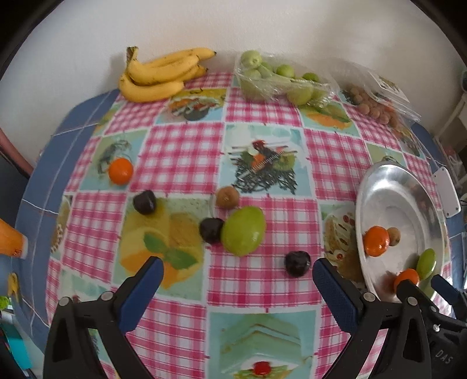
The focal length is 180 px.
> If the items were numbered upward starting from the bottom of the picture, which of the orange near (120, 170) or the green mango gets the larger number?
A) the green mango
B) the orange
B)
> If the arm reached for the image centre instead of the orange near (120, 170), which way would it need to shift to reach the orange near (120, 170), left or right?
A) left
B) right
A)
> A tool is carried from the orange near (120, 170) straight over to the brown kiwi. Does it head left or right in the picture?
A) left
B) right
B)
